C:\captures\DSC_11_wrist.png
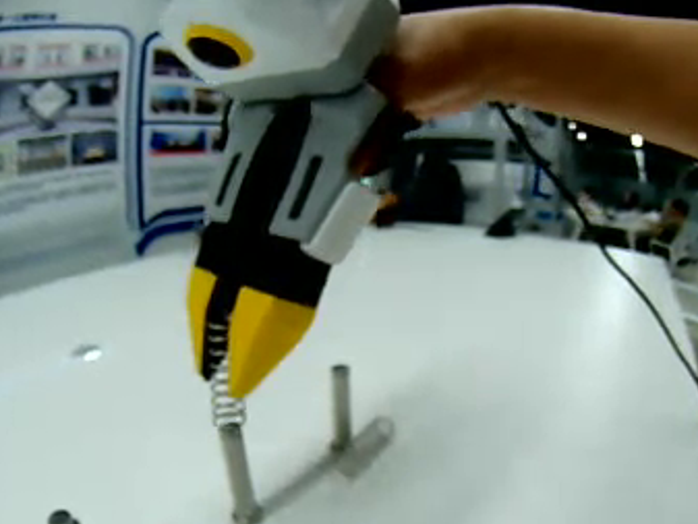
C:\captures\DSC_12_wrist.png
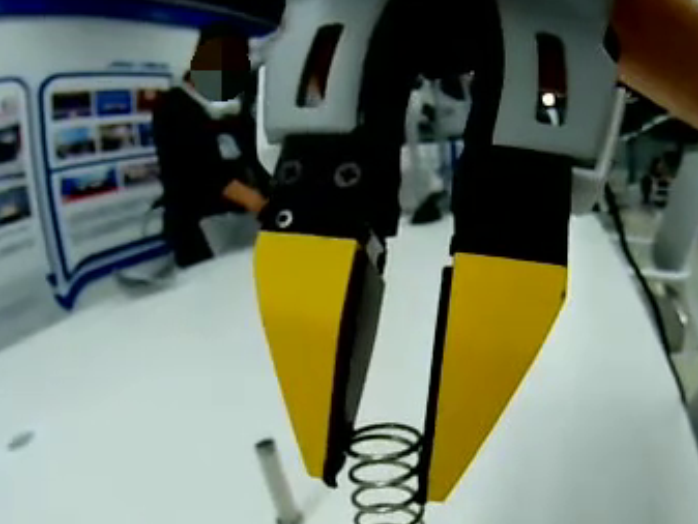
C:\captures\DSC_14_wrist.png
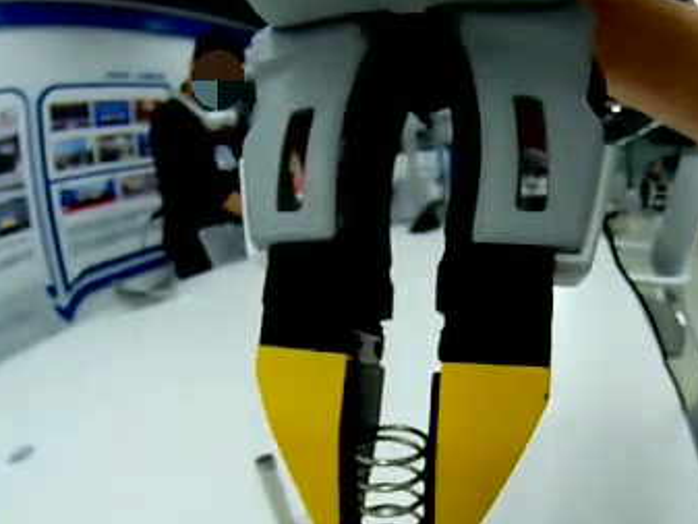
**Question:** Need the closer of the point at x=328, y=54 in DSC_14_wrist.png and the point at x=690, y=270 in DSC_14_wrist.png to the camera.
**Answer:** The point at x=328, y=54 in DSC_14_wrist.png

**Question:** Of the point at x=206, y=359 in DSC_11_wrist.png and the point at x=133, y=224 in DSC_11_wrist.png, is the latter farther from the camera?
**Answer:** Yes

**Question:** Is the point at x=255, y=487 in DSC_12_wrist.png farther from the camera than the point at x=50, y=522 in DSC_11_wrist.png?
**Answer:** Yes

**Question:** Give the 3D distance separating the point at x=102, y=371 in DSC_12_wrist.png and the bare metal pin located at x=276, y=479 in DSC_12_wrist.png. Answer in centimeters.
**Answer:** 42.9cm

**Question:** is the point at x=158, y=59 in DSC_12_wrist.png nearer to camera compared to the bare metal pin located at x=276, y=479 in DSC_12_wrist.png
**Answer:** No

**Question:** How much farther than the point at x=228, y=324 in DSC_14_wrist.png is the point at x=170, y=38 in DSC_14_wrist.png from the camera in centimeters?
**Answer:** 185.2cm

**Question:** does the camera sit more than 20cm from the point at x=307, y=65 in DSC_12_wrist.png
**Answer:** No

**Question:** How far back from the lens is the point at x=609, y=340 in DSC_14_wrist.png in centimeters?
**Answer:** 41.1cm

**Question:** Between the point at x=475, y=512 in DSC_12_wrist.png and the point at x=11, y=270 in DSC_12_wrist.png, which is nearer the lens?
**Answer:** The point at x=475, y=512 in DSC_12_wrist.png

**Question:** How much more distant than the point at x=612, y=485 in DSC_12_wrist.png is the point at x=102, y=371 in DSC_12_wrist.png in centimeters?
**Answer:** 31.9cm

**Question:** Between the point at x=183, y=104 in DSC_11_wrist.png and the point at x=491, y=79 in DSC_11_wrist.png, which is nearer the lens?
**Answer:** The point at x=491, y=79 in DSC_11_wrist.png

